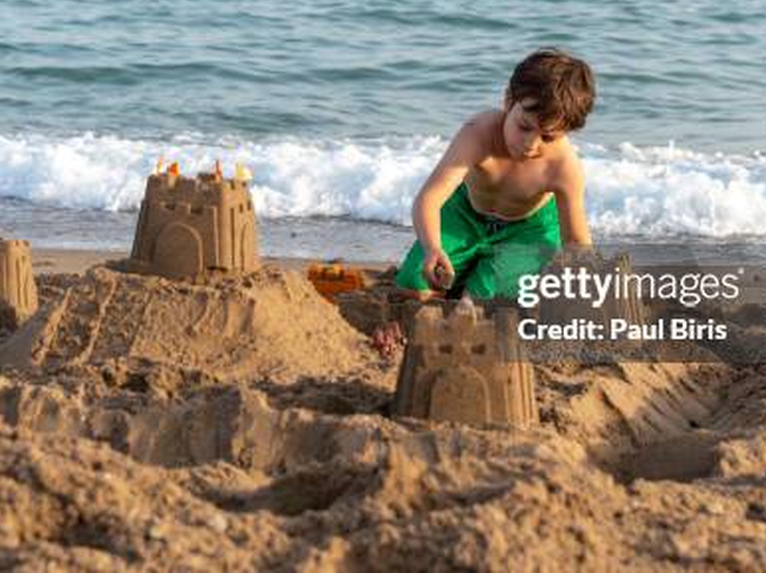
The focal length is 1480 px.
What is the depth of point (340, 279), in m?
5.445
